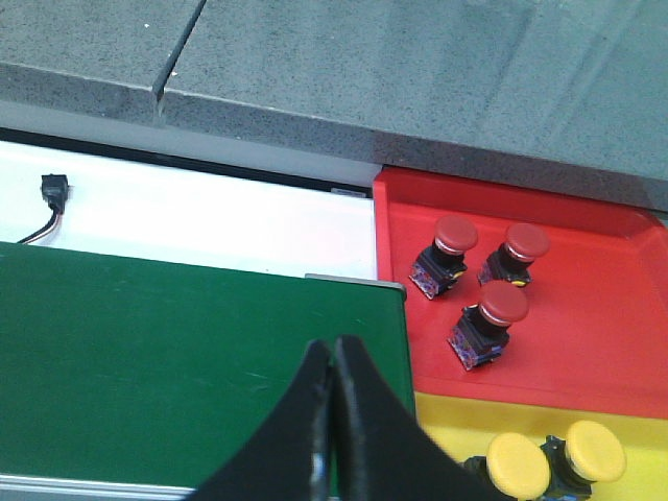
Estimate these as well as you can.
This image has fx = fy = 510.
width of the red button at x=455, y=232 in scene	0.036 metres
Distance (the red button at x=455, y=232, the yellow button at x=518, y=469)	0.189 metres
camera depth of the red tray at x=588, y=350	0.469 metres
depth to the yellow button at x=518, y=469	0.303 metres
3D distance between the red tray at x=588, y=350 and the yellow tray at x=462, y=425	0.158 metres
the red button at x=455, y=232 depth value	0.430 metres
